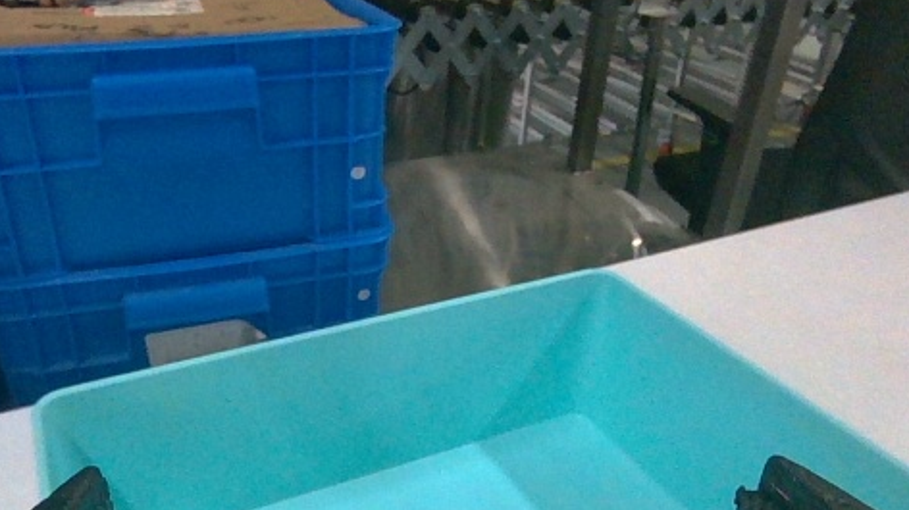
Viewed through the wrist-mounted camera, the large light turquoise plastic tub @ (x=478, y=489) is displaced vertically from the gripper's boresight by 9.6 inches down.
The lateral correction needed for the large light turquoise plastic tub @ (x=478, y=489) is to the right.
Along the gripper's pointing direction, the large light turquoise plastic tub @ (x=478, y=489) lies ahead of the fingertips by 9.8 inches.
